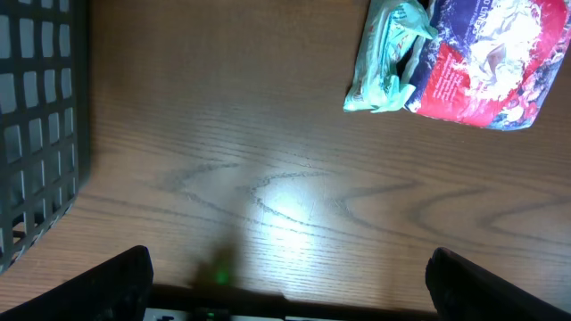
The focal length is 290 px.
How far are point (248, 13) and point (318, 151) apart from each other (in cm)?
16.4

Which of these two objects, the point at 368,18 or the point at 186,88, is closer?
the point at 368,18

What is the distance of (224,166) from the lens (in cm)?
34.4

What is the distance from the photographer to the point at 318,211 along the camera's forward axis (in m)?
0.365

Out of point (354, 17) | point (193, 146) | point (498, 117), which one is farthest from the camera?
point (193, 146)

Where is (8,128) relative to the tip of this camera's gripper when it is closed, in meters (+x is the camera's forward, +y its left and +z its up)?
(0.107, 0.196, 0.057)

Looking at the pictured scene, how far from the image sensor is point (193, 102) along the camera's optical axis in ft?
1.050

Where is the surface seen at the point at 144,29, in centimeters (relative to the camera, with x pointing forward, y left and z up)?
(29.5, 14.7, 13.5)

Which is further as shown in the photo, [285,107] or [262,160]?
[262,160]

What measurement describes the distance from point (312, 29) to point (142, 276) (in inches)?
10.82

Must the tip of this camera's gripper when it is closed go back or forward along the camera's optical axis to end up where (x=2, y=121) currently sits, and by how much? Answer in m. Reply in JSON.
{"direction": "forward", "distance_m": 0.101}

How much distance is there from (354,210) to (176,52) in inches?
10.82

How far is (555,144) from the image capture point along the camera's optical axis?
1.099 feet

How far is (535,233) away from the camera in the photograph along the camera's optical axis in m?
0.376

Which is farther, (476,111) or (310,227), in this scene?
(310,227)

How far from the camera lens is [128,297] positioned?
0.280 ft

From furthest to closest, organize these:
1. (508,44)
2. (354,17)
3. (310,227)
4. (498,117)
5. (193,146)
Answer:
(310,227), (193,146), (354,17), (498,117), (508,44)

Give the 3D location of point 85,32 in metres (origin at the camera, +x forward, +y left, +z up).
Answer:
(0.288, 0.204, 0.130)

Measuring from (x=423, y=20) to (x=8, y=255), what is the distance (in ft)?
1.292

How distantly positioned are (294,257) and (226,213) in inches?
4.32

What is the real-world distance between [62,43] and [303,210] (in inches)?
11.58

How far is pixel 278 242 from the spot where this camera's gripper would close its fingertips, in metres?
0.294

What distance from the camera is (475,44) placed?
0.800 ft

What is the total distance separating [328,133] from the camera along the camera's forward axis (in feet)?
1.086

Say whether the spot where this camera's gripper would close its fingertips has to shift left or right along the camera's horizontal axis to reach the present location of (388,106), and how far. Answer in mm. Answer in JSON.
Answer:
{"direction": "right", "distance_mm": 96}

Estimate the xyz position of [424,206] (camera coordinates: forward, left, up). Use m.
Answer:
(0.363, -0.171, -0.057)

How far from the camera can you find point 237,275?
0.398m
